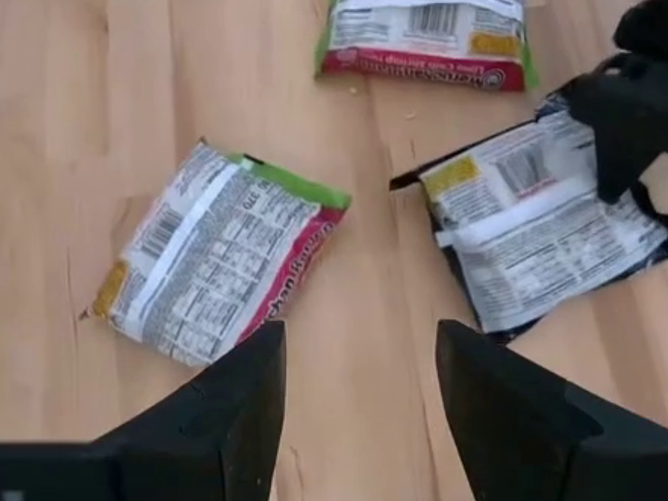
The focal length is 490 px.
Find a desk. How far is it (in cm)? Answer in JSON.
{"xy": [6, 176], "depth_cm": 33.5}
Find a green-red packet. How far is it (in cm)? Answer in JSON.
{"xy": [218, 252], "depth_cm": 27.7}
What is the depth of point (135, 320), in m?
0.269
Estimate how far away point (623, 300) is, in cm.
29.9
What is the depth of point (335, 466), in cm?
28.3
